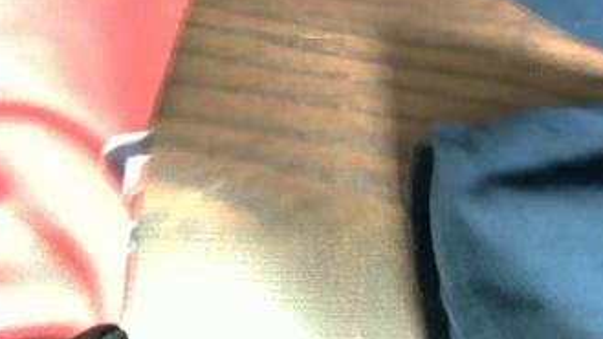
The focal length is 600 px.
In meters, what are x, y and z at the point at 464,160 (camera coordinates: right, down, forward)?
(0.062, -0.003, 0.222)

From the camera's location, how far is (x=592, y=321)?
22.6cm

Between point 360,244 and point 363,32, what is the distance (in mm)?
79

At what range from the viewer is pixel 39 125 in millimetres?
199

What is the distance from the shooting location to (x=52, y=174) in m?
0.200

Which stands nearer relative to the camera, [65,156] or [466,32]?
[65,156]

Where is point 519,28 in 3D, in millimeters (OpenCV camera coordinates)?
(87, -57, 225)

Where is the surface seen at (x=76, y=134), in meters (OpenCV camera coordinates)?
(-0.070, -0.011, 0.204)

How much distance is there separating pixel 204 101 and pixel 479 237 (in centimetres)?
11.3

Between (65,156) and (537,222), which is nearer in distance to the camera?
(65,156)

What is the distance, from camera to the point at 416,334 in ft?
0.738

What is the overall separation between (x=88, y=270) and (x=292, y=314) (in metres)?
0.068

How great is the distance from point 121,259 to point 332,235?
7.1 centimetres

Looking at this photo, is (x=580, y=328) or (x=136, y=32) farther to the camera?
(x=580, y=328)

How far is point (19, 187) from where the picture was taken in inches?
7.69

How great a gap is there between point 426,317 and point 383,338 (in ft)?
0.058

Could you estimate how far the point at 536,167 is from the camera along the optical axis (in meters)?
0.224

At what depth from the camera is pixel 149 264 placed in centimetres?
21.8

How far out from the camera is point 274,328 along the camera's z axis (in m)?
0.221

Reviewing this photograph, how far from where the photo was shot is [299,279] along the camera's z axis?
0.222 metres

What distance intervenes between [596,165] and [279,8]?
0.140 m
